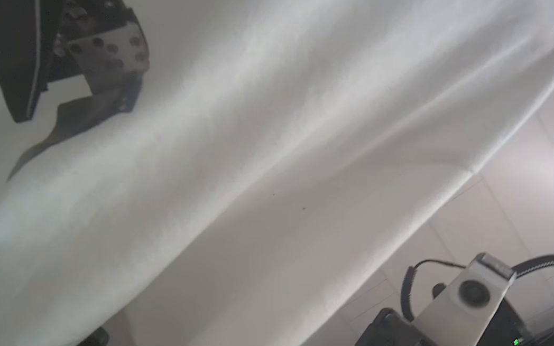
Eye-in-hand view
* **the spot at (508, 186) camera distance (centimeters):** 72.0
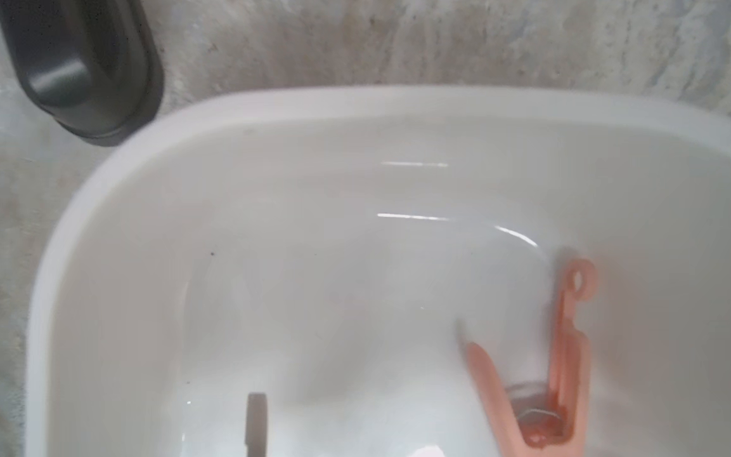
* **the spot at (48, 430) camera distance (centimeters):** 7.7
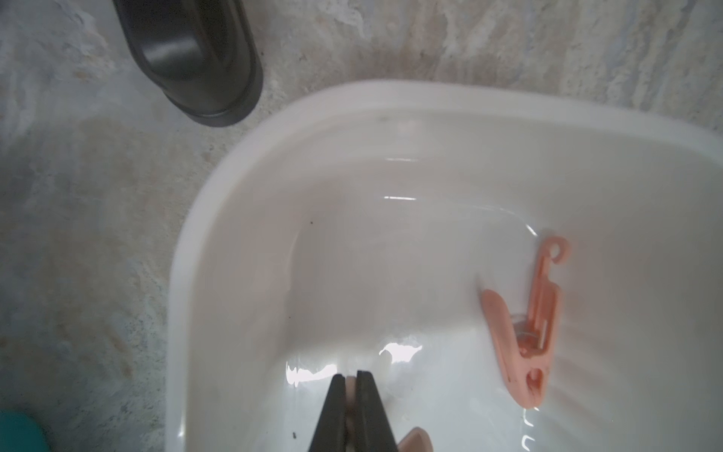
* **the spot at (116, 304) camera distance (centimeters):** 12.0
